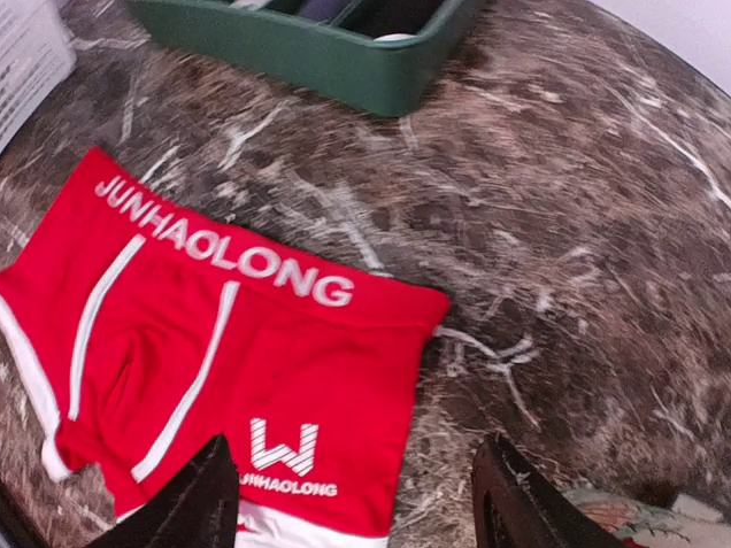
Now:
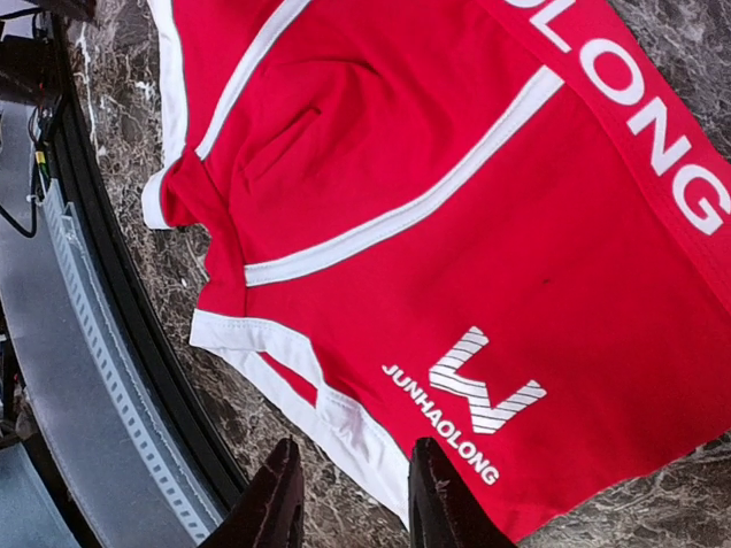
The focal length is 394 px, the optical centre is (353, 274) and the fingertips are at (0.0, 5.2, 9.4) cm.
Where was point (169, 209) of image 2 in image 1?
[66, 460]
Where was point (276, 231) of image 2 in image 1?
[137, 439]
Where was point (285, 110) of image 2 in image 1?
[113, 368]
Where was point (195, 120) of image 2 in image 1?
[60, 395]
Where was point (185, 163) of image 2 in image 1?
[65, 425]
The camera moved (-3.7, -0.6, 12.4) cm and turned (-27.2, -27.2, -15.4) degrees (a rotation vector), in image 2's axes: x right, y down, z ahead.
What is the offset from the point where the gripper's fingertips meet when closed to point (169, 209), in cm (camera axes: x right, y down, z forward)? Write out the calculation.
In image 1: (66, 460)
Lens distortion: too large to triangulate
Depth by eye ~ 18.6 cm
Right of the camera ~ -9.5 cm
Down from the camera ~ -3.3 cm
From the fingertips = (right, down, depth) - fingertips = (-9.5, -3.3, 18.6) - (0.0, 5.2, 9.4) = (-9.5, -8.5, 9.2) cm
Between the fingers? no
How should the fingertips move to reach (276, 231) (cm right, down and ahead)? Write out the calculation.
In image 1: (137, 439)
Lens distortion: too large to triangulate
Depth by eye ~ 16.2 cm
Right of the camera = (x - centre x) * depth / focal length = (276 - 353) * 16.2 / 394 = -3.2 cm
Down from the camera = (y - centre y) * depth / focal length = (231 - 274) * 16.2 / 394 = -1.8 cm
From the fingertips = (right, down, depth) - fingertips = (-3.2, -1.8, 16.2) - (0.0, 5.2, 9.4) = (-3.2, -7.0, 6.8) cm
Between the fingers? no
